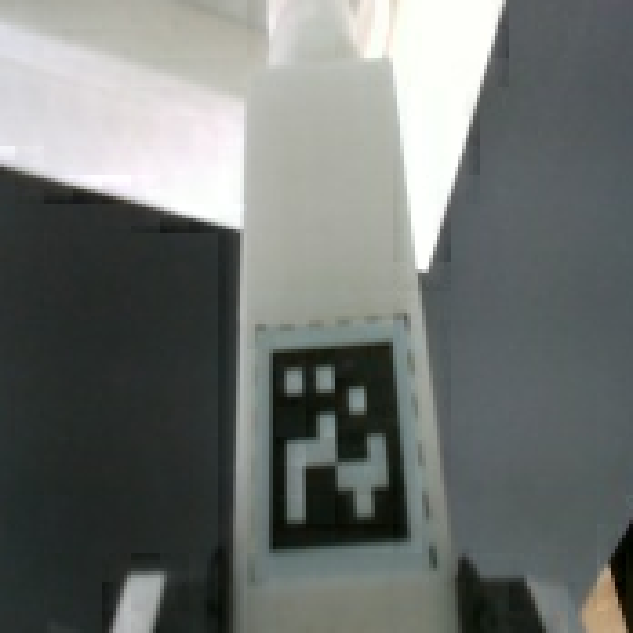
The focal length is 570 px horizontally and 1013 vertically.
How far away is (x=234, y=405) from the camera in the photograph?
0.836 ft

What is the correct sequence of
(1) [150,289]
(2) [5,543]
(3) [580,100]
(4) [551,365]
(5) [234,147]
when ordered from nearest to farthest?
(5) [234,147]
(3) [580,100]
(1) [150,289]
(4) [551,365]
(2) [5,543]

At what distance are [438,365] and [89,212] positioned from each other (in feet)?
0.481

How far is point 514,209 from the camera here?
221mm

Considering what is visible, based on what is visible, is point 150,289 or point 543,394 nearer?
point 150,289

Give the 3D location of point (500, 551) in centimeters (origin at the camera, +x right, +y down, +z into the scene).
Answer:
(9.8, 7.0, 30.7)

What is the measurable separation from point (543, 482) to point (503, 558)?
1.48 inches

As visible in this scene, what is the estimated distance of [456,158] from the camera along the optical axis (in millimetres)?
178

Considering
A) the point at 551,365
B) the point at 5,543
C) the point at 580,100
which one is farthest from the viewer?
the point at 5,543

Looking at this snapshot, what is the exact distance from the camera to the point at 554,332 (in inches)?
9.75

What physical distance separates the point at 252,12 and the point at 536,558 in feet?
0.751

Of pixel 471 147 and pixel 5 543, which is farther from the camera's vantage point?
pixel 5 543

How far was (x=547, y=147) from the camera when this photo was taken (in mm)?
211

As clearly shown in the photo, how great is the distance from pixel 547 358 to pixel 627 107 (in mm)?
71

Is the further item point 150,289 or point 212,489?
point 212,489

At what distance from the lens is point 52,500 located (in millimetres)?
274

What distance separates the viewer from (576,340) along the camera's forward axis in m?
0.250

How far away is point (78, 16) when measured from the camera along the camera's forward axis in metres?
0.163

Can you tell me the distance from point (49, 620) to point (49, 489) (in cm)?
6.6

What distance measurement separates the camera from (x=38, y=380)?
0.798 feet

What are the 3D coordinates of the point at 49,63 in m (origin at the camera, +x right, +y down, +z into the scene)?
(-0.074, -0.040, 0.160)

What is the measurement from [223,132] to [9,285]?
0.109m

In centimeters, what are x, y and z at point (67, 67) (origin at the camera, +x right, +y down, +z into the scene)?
(-7.0, -3.9, 16.0)
